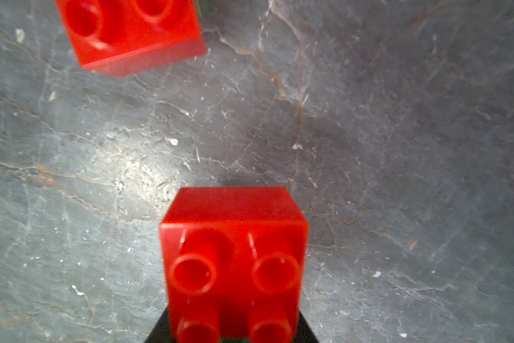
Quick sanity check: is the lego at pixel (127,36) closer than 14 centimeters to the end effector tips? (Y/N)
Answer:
Y
